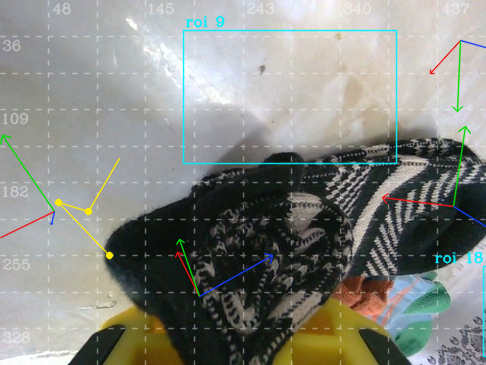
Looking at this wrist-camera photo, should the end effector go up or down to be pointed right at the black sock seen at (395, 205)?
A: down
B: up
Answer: B
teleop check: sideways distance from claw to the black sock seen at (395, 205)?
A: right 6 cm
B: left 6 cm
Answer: A
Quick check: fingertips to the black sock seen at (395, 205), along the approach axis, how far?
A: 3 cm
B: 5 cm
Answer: A
